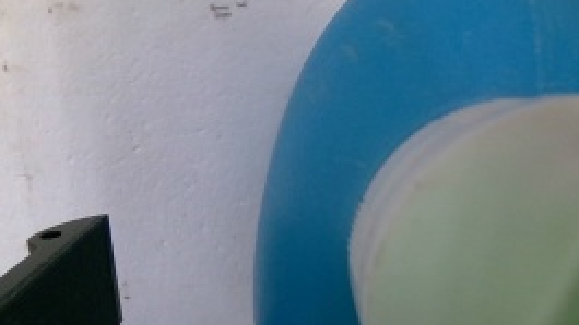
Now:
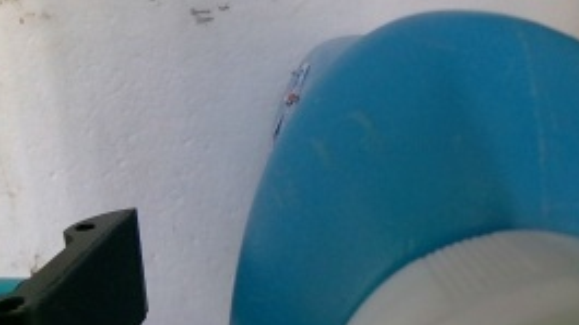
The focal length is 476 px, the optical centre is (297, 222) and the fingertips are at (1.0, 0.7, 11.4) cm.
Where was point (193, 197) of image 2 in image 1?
[204, 185]
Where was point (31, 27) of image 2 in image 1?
[59, 17]
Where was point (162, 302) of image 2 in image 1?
[169, 288]
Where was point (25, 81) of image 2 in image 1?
[49, 68]
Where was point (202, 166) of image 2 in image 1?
[214, 155]
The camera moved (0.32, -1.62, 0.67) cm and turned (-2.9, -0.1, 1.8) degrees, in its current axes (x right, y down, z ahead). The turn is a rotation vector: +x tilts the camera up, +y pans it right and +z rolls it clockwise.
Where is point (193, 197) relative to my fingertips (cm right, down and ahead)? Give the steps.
Same point in image 1: (204, 185)
Lens distortion: small
Without the rotation = (204, 185) rotated by (2.9, 0.1, -1.8) degrees = (203, 164)
Disparity in y = 164 - 197 = -33 px
Pixels from centre = 164 - 222 = -58 px
Depth = (focal length · move down - pixels from centre · move ahead) / disparity = (476 · (-1.62) - (-58) · 0.67) / (-33) = (-771.12 - (-38.86)) / (-33) = -732.26 / (-33) = 22.2 cm
Right of the camera = (x - centre x) · depth / focal length = (193 - 297) · 22.2 / 476 = -4.9 cm
Down from the camera = (y - centre y) · depth / focal length = (197 - 222) · 22.2 / 476 = -1.2 cm
Offset = (right, down, depth) - fingertips = (-4.9, -1.2, 22.2) - (1.0, 0.7, 11.4) = (-5.9, -1.9, 10.8) cm
If I closed now, would that point be between the fingertips? no
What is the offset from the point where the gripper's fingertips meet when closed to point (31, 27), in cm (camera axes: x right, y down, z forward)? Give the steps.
Same point in image 1: (59, 17)
Lens distortion: small
Without the rotation = (59, 17) rotated by (2.9, 0.1, -1.8) degrees = (48, -4)
Disparity in y = -4 - 27 = -31 px
Pixels from centre = -4 - 222 = -226 px
Depth = (focal length · move down - pixels from centre · move ahead) / disparity = (476 · (-1.62) - (-226) · 0.67) / (-31) = (-771.12 - (-151.42)) / (-31) = -619.7 / (-31) = 20.0 cm
Right of the camera ≈ -11.3 cm
Down from the camera ≈ -8.3 cm
Offset = (right, down, depth) - fingertips = (-11.3, -8.3, 20.0) - (1.0, 0.7, 11.4) = (-12.3, -9.0, 8.6) cm
If I closed now, would that point be between the fingertips? no
